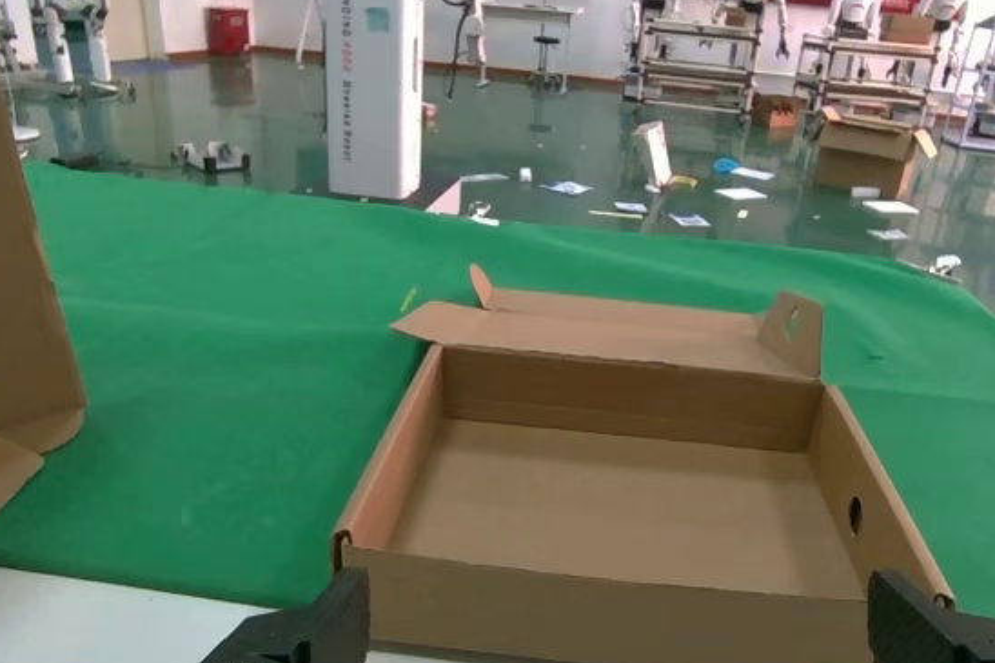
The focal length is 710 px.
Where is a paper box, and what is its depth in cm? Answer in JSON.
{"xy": [609, 484], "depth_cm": 40.9}
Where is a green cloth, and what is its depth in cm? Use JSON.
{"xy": [229, 311], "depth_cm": 57.3}
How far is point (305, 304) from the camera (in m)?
0.600
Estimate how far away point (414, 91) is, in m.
2.543
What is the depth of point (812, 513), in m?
0.397
